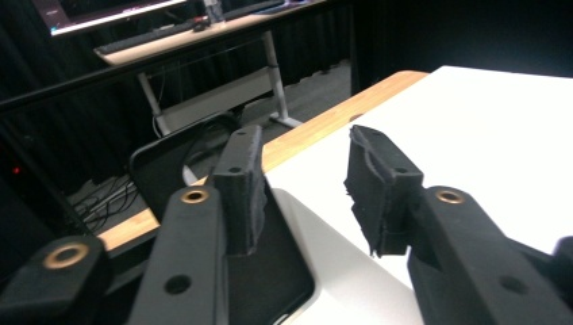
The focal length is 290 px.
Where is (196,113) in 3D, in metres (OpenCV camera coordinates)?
(-0.530, -0.293, 1.731)

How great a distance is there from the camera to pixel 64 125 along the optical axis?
5.348 feet

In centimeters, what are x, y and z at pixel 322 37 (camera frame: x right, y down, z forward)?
(30.3, -105.9, 247.4)

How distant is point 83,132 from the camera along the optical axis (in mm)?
1713

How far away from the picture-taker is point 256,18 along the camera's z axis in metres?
1.223

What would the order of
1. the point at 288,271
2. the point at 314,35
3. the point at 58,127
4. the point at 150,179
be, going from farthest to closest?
the point at 314,35
the point at 58,127
the point at 288,271
the point at 150,179

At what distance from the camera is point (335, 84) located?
2.405 metres

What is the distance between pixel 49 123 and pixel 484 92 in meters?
1.968

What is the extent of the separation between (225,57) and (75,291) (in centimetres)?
210.2

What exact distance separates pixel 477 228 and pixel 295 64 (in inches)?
100.16

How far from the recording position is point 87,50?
63.00 inches

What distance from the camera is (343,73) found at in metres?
2.604

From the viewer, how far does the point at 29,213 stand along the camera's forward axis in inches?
43.41

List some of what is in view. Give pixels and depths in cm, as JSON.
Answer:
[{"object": "black phone case", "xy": [270, 270], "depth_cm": 22.4}]

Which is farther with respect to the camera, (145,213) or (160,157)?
(145,213)

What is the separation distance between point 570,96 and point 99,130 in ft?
6.736

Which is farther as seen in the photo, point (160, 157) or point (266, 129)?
point (266, 129)

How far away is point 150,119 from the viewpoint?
1.947 meters
